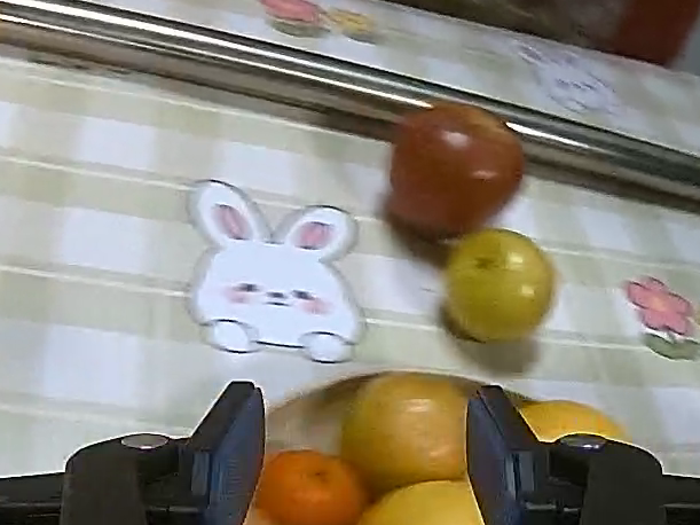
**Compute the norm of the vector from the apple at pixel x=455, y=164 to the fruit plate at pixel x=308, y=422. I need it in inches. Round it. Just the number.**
6

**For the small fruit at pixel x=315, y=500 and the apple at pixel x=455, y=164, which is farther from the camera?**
apple

